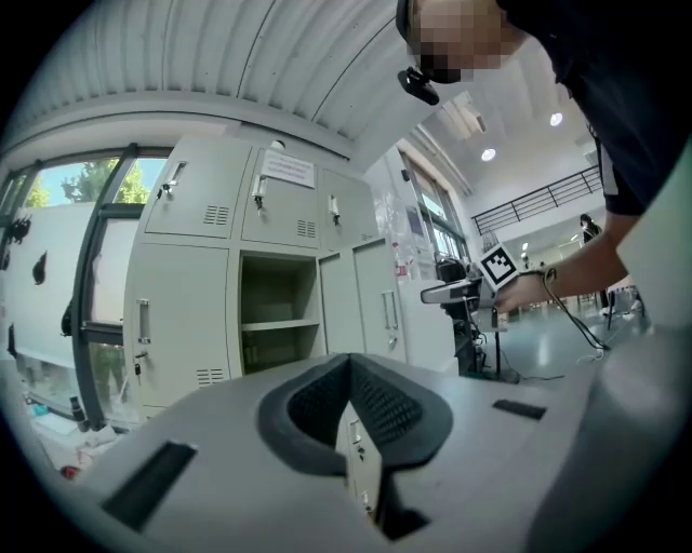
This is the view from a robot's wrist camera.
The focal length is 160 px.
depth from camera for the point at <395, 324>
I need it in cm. 38.2 centimeters
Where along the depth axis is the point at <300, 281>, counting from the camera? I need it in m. 0.743 meters
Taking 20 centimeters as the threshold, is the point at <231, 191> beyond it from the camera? yes
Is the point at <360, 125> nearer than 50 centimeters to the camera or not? no
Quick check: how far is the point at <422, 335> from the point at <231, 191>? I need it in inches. 36.8 inches
